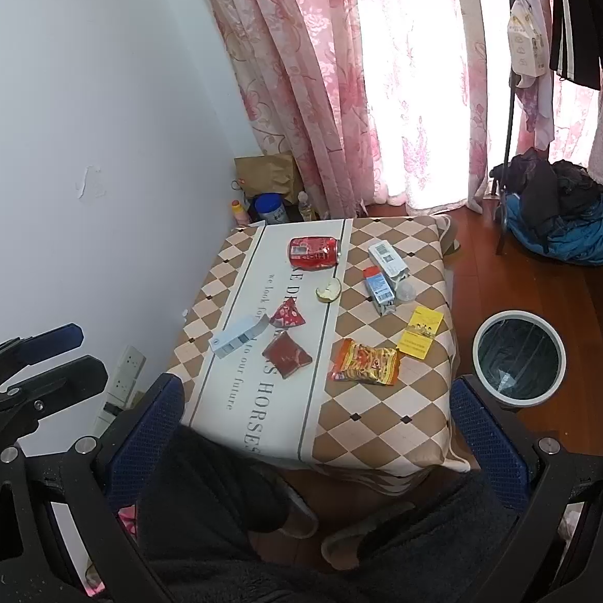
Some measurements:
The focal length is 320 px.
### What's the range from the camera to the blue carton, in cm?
56.2 centimeters

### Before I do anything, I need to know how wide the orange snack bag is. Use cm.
6.2 centimeters

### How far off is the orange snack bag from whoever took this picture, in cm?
52.0 centimeters

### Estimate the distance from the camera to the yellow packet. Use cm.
52.9 centimeters

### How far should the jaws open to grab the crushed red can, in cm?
7.4 centimeters

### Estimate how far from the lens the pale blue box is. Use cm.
59.6 centimeters

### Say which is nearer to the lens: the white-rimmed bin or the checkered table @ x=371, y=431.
the checkered table

